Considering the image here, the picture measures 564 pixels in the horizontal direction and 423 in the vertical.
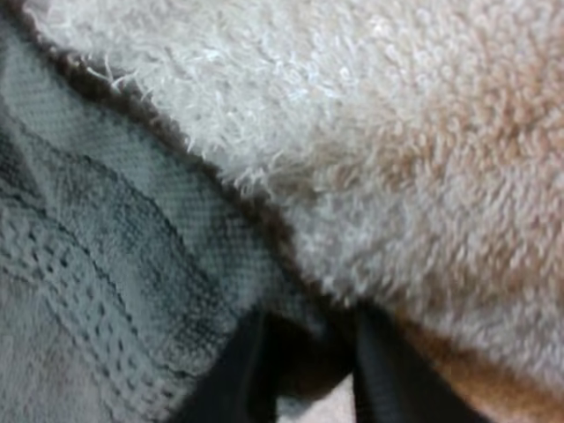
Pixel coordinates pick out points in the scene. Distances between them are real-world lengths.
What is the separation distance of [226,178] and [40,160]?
0.053 metres

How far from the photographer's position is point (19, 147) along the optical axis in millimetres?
137

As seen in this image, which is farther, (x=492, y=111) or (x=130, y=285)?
(x=130, y=285)

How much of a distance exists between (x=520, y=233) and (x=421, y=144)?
0.071ft

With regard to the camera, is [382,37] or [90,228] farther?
[90,228]

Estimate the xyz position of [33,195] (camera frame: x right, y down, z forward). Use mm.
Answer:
(-67, -6, 141)

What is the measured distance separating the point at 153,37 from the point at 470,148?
0.216 feet

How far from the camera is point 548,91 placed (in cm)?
7.8

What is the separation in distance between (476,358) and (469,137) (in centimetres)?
4.5

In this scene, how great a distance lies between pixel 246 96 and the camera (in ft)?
0.345

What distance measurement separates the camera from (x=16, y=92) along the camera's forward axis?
13.0 centimetres

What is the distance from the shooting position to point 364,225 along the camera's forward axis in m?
0.105

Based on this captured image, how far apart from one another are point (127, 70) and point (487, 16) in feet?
0.249

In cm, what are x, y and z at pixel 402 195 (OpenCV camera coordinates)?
(2.1, -0.5, 9.9)

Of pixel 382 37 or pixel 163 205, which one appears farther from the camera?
pixel 163 205

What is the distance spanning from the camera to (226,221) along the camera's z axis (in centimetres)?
11.5

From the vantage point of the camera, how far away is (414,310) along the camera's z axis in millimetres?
106

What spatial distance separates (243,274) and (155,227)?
0.025 meters

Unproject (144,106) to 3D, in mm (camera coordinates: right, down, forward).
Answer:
(-32, -26, 121)

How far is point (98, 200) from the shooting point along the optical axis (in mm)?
132

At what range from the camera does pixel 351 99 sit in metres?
0.093
